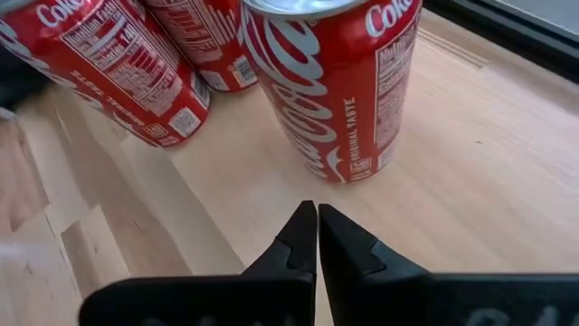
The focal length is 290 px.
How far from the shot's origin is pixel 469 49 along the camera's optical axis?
252mm

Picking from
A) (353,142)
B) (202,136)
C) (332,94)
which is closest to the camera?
(332,94)

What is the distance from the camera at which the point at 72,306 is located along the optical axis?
242mm

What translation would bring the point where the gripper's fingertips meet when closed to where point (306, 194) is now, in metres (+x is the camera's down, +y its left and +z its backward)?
(0.002, 0.004, -0.079)

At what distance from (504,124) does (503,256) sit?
0.261 ft

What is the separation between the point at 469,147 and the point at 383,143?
71 millimetres

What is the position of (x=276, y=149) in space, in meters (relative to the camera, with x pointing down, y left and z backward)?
(-0.009, 0.014, -0.206)

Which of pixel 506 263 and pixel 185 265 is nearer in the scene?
pixel 506 263

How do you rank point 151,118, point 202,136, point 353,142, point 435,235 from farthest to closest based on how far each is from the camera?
1. point 202,136
2. point 151,118
3. point 435,235
4. point 353,142

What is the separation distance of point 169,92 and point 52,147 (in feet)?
0.79

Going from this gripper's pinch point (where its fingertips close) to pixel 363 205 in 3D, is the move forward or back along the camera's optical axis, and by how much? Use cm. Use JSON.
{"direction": "forward", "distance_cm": 6.8}

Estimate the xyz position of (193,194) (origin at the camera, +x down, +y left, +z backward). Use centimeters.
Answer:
(2.2, 7.3, -20.8)

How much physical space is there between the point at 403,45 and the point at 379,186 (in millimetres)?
102

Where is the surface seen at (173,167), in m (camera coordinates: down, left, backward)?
(0.003, 0.093, -0.222)

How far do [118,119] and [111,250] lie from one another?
0.14 metres

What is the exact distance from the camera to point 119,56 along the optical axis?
0.15 m

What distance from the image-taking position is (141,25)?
0.507 ft

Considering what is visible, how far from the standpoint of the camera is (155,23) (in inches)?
6.57

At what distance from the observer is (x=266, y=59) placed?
0.301ft

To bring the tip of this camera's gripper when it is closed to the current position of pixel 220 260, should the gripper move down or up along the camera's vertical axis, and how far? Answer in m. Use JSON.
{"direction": "down", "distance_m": 0.058}

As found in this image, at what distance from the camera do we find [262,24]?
0.09 meters

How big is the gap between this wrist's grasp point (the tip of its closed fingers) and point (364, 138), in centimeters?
4.0

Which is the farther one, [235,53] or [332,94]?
[235,53]

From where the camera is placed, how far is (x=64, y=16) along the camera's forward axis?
0.13 m

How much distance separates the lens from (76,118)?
1.096 feet

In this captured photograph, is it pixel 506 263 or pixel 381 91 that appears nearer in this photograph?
pixel 381 91

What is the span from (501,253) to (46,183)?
0.40m
